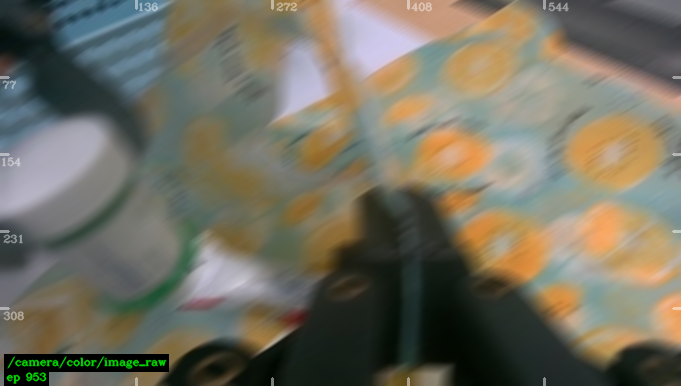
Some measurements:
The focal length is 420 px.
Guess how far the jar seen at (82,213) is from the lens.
11.5 cm.
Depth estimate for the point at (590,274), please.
20.7 cm.
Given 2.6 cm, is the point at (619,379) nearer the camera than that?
Nope.
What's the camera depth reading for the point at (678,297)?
19.3 cm.
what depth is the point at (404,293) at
8.2 cm.
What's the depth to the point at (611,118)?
24.4 cm.
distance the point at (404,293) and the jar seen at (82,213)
9.0 cm.
